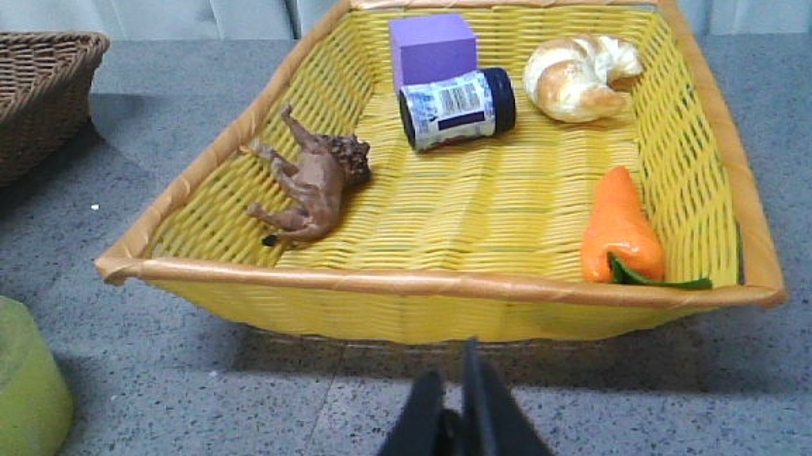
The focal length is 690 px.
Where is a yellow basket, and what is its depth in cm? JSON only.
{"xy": [455, 247], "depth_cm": 40.6}
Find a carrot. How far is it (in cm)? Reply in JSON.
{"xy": [621, 232], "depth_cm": 34.2}
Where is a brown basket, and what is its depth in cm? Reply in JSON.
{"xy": [33, 120], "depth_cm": 50.9}
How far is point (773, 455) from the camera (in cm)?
29.3
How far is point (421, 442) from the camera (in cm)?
8.8
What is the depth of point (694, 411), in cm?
31.3
